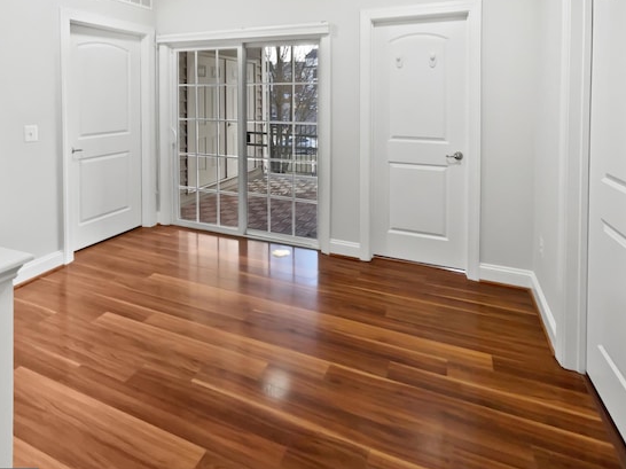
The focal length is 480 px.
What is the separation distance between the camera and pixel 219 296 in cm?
330

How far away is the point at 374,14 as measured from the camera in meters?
3.74

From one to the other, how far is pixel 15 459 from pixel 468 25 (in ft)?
11.9

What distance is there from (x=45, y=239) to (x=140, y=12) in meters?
2.38

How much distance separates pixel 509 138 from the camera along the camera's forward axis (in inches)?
135

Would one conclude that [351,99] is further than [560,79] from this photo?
Yes

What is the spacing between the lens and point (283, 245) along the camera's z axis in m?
4.53

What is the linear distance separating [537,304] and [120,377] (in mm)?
2538

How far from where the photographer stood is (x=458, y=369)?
7.83ft

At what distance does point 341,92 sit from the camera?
400 cm

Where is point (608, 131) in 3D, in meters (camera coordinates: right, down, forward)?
(1.25, -0.44, 2.01)

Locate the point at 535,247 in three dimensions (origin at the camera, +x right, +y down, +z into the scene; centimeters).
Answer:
(155, 9, 333)

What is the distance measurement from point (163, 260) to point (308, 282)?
1310 mm

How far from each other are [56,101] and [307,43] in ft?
6.90

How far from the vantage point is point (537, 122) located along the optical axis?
128 inches

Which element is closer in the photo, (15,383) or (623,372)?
(623,372)

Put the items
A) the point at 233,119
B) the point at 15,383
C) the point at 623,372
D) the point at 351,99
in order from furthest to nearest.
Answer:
the point at 233,119, the point at 351,99, the point at 15,383, the point at 623,372

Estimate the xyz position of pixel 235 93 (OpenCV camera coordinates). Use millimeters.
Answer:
(-757, -1380, 4675)

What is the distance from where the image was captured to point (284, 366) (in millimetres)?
2407

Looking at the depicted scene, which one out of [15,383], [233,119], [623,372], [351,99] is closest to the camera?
[623,372]

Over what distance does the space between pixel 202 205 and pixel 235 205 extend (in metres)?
0.38

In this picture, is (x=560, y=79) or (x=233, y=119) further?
(x=233, y=119)

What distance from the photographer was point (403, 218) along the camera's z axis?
3996 millimetres
